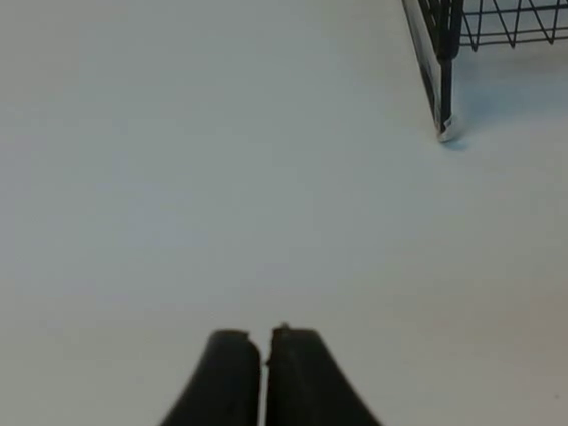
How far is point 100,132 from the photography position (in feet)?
1.219

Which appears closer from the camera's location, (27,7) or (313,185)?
(313,185)

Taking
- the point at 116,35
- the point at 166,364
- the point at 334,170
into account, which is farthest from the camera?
the point at 116,35

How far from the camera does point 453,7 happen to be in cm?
31.1

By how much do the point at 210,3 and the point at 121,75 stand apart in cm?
6.5

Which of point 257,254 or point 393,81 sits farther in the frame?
point 393,81

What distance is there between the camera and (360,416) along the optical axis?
93 millimetres

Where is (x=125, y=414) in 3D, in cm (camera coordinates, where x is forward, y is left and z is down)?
(27.6, 4.8, 6.1)

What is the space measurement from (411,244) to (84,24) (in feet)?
0.679

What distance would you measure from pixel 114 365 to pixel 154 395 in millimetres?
18

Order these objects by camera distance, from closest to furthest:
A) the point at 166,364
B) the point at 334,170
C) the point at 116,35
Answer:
the point at 166,364 → the point at 334,170 → the point at 116,35

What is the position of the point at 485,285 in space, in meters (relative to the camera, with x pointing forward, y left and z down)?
(0.301, -0.065, 0.024)

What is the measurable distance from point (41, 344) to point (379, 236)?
0.395 feet

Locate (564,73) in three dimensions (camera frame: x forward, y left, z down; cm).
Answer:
(37.5, -11.4, -5.7)

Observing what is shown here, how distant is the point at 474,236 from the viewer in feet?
1.040

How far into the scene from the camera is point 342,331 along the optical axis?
0.961ft

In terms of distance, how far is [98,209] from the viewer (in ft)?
1.113

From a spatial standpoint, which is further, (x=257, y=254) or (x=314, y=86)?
(x=314, y=86)

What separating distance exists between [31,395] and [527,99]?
219 mm

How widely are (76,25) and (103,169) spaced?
0.352 ft

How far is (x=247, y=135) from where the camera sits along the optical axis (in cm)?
36.4

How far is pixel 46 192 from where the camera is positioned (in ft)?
1.143

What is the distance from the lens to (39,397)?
11.12 inches
